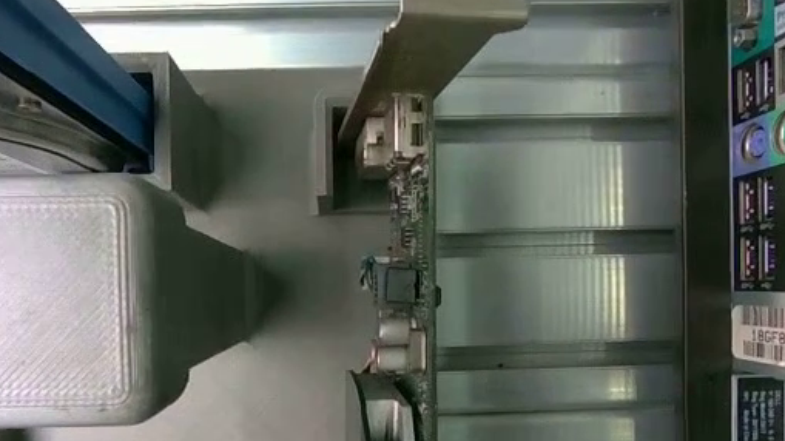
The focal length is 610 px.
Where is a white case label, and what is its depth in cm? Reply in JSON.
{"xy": [774, 335], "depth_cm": 17.8}
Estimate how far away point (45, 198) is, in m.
0.07
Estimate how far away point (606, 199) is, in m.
0.21
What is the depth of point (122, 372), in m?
0.07
